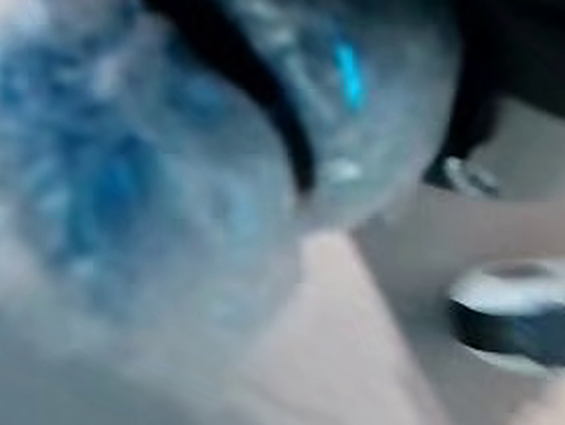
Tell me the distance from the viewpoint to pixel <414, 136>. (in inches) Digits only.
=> 3.4
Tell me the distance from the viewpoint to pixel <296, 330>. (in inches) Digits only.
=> 18.6
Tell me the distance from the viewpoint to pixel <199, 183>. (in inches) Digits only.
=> 2.8
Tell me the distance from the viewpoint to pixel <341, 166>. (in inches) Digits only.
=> 3.2
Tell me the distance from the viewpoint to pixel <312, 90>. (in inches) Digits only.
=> 3.0
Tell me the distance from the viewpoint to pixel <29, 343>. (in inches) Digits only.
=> 15.2
